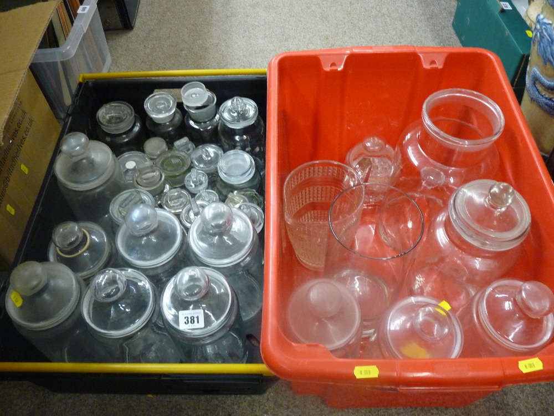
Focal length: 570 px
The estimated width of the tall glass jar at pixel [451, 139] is 15.3 centimeters.
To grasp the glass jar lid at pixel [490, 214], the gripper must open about 11.6 centimeters.
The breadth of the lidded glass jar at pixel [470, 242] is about 12.9 centimeters.
